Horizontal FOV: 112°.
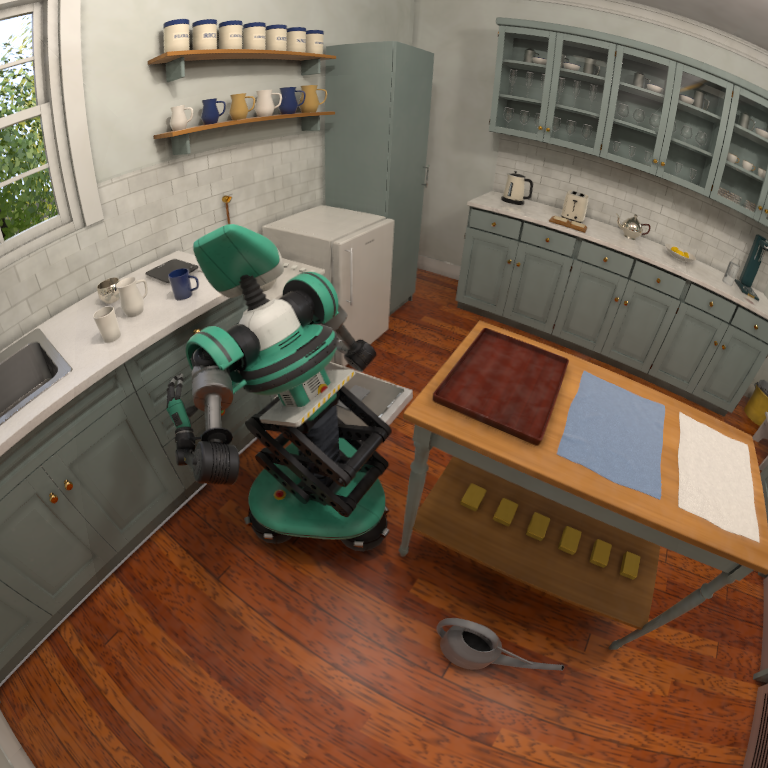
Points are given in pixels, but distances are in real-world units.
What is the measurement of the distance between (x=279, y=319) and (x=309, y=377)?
0.610ft

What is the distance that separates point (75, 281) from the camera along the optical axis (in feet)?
4.17

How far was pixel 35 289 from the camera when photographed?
1112 millimetres

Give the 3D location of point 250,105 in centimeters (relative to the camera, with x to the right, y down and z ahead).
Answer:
(-70.4, -146.8, 163.5)

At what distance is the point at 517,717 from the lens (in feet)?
3.30

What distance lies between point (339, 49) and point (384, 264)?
4.701 ft

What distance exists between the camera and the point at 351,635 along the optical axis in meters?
1.27

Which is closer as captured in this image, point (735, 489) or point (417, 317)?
point (735, 489)

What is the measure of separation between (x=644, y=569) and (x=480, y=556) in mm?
690

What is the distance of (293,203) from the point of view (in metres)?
2.26

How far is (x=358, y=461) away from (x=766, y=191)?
292.3cm

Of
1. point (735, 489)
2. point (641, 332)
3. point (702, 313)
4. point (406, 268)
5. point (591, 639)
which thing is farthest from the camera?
point (406, 268)

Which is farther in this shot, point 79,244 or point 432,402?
point 79,244

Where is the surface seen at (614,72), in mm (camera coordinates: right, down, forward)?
(1450, -1960, 1626)

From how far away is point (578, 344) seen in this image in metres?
2.65

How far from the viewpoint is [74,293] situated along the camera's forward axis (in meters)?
1.29

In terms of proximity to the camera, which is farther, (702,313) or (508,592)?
(702,313)

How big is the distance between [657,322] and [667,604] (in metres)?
1.80

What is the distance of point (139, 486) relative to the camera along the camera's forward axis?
1.30 m

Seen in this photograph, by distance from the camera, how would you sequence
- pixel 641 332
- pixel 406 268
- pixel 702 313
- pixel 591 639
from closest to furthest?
pixel 591 639 → pixel 702 313 → pixel 641 332 → pixel 406 268

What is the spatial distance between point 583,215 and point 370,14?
6.919 feet

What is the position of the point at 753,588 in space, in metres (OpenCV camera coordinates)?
(1.973, 1.092, 1.232)

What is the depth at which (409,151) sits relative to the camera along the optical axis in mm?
2210
